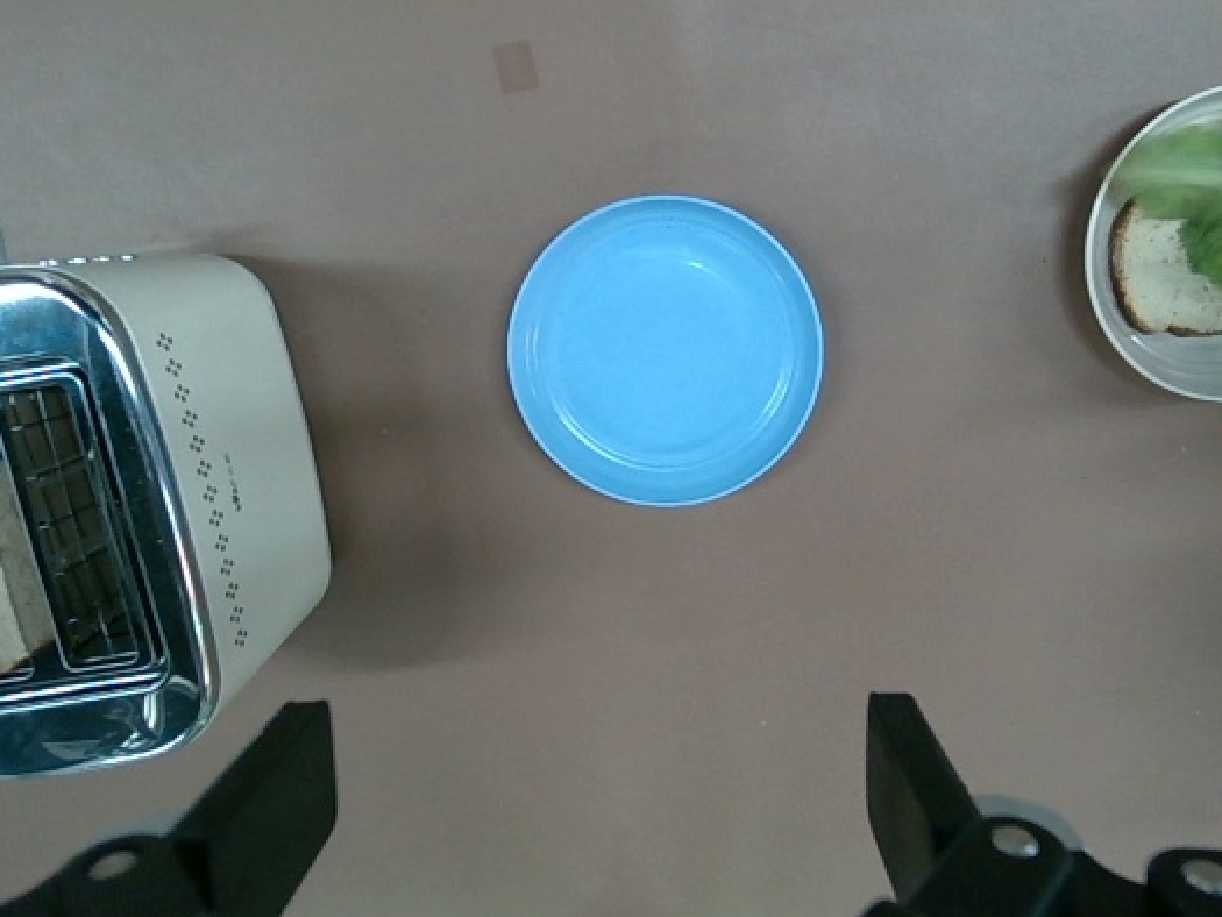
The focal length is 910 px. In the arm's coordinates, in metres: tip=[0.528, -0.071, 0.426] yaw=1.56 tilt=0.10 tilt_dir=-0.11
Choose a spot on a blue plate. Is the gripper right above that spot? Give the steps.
Blue plate: at (664, 343)
Spot straight below the gripper: (654, 349)
Gap right in the image: about 0.007 m
Gap up in the image: about 0.004 m
Image right, in the arm's axes = (cos(yaw), sin(yaw)) = (cos(1.56), sin(1.56)) = (0.011, 1.000)
Image up, in the arm's axes = (-sin(yaw), cos(yaw)) = (-1.000, 0.011)
Move = gap right * image right + gap up * image up = 0.007 * (0.011, 1.000) + 0.004 * (-1.000, 0.011) = (-0.004, 0.007) m
Goal = tip + move = (0.528, -0.071) + (-0.004, 0.007) = (0.524, -0.064) m
Distance to move = sqrt((-0.004)^2 + 0.007^2) = 0.008 m
Lined up (within 0.02 m)? 0.008 < 0.02, so yes
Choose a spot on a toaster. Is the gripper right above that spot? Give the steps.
Toaster: at (115, 389)
Spot straight below the gripper: (654, 349)
Gap right in the image: about -0.245 m
Gap up in the image: about 0.014 m, after correcting for the viewing angle (in raw pixels, the point is below the landing spot)
Image right, in the arm's axes = (cos(yaw), sin(yaw)) = (cos(1.56), sin(1.56)) = (0.011, 1.000)
Image up, in the arm's axes = (-sin(yaw), cos(yaw)) = (-1.000, 0.011)
Move = gap right * image right + gap up * image up = -0.245 * (0.011, 1.000) + 0.014 * (-1.000, 0.011) = (-0.017, -0.245) m
Goal = tip + move = (0.528, -0.071) + (-0.017, -0.245) = (0.511, -0.316) m
Distance to move = sqrt((-0.017)^2 + (-0.245)^2) = 0.246 m
Lined up (within 0.02 m)? 0.246 >= 0.02, so no
